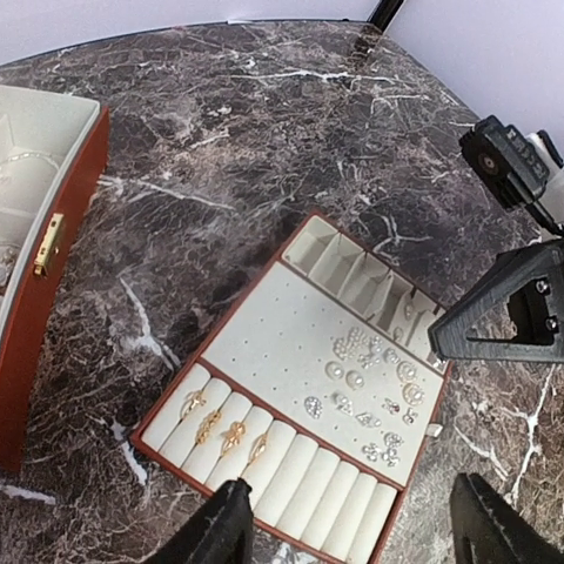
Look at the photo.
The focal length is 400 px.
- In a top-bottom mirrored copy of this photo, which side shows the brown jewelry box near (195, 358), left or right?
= left
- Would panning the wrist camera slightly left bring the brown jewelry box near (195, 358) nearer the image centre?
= yes
